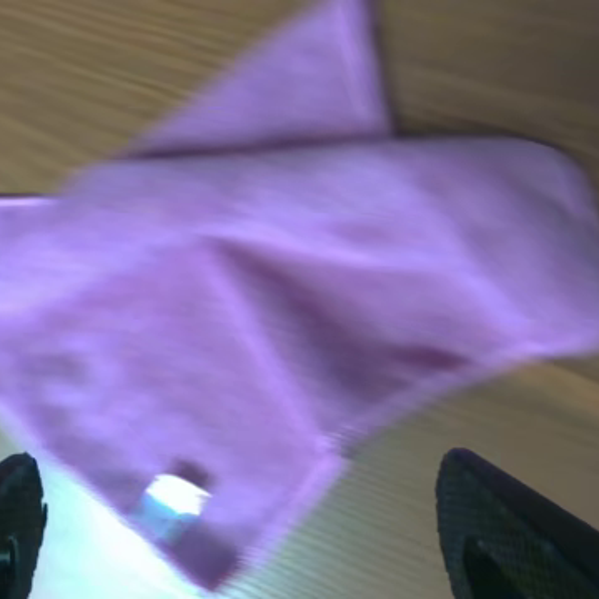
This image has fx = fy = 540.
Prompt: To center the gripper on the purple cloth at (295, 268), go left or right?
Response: right

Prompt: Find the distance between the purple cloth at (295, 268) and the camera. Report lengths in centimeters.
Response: 25.3 cm

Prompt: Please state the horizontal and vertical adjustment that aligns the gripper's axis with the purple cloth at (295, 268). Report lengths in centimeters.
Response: 3.0 cm to the right, 2.2 cm down

